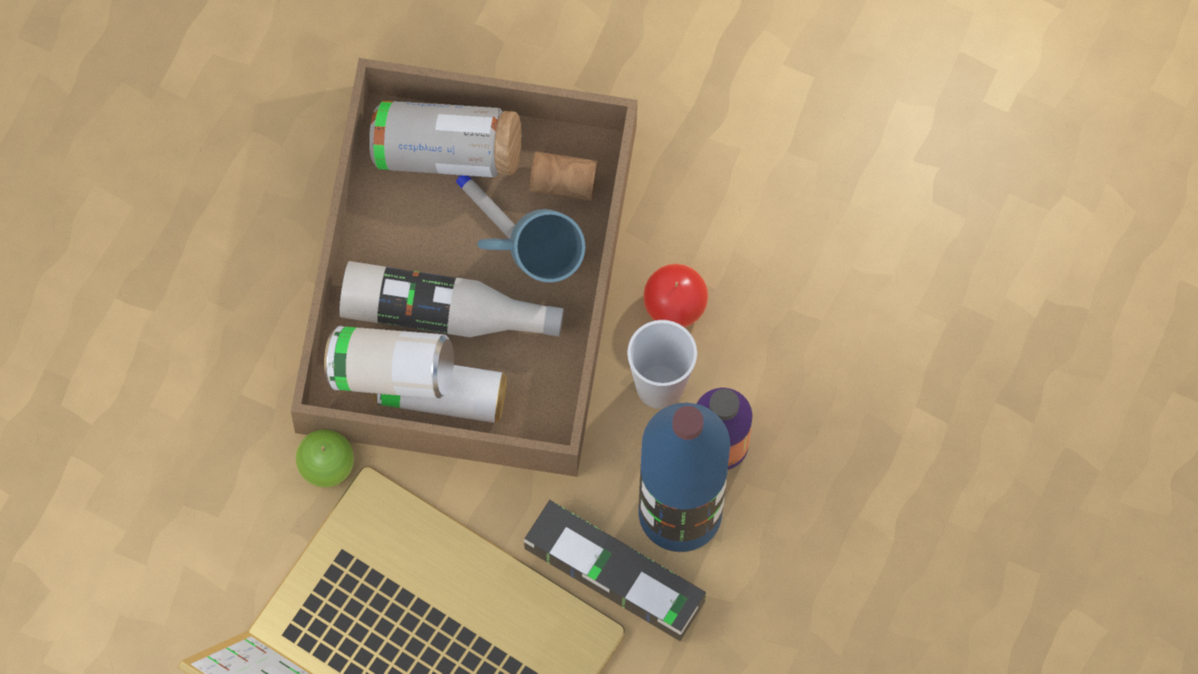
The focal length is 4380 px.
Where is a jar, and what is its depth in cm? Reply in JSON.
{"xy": [445, 138], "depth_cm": 461.0}
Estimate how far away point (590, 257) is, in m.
4.656
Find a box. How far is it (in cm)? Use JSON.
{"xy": [614, 570], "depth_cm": 450.6}
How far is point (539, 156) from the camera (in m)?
4.651
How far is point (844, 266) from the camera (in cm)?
465.8
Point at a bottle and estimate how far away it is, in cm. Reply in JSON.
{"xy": [438, 304], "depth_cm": 457.6}
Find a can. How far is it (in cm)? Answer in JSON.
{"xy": [388, 362], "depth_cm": 448.8}
